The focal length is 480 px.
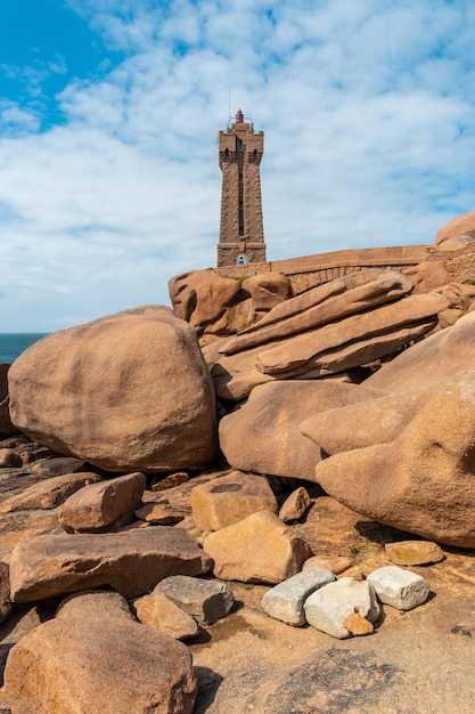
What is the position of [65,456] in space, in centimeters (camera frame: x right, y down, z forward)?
(-381, 221, 1070)

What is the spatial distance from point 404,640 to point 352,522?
2.26 metres

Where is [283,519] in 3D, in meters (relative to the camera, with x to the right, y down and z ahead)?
(0.58, 2.07, 6.15)

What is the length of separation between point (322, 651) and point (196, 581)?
1.39 metres

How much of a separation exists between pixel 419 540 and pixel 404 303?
529 centimetres

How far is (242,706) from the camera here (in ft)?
10.6

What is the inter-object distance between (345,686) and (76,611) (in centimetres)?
229

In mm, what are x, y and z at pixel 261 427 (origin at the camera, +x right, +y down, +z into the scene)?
(364, 1067, 7355)

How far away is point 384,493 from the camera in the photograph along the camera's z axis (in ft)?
16.1

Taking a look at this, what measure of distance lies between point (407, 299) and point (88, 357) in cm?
619

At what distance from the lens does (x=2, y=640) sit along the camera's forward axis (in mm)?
4336

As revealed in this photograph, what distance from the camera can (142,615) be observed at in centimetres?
434

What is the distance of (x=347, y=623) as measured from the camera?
384 centimetres

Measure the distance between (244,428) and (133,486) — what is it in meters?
1.91

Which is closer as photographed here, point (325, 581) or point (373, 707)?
point (373, 707)

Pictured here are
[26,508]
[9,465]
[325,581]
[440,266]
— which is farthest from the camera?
[440,266]

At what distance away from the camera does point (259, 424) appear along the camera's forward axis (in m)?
7.42

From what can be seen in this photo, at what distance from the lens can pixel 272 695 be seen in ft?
10.7

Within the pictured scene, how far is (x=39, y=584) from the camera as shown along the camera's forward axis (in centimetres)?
430

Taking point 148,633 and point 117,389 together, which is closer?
point 148,633

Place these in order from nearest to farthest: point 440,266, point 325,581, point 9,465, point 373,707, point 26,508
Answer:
point 373,707 < point 325,581 < point 26,508 < point 9,465 < point 440,266

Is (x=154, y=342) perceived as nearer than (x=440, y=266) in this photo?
Yes

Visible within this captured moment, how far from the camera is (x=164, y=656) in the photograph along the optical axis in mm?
3355
